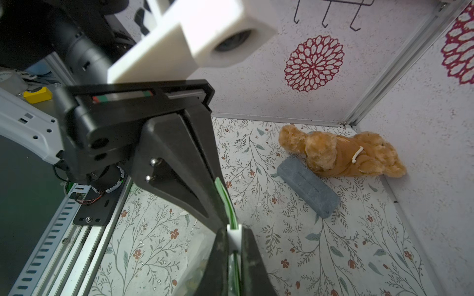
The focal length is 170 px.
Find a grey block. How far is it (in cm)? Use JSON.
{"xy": [311, 189], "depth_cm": 42.7}
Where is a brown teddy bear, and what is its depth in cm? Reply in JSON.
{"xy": [338, 155], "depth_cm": 40.3}
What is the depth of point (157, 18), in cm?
6.5
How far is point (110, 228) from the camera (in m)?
0.368
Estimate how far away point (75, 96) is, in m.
0.073
